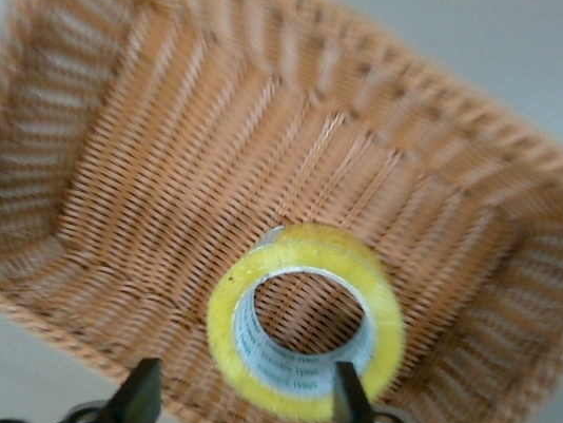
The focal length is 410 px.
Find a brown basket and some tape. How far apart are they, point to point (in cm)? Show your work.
Brown basket: pixel (161, 121), depth ~ 27.1 cm
Tape: pixel (286, 381), depth ~ 25.6 cm
Gap in the image plane ~ 18.6 cm
Depth gap = 27.1 - 25.6 = 1.5 cm
Distance = sqrt(gap in the image plane**2 + depth gap**2) = sqrt(18.6**2 + 1.5**2) = 18.7 cm
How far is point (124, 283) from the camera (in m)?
0.299
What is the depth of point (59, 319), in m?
0.263
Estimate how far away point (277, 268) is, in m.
0.229
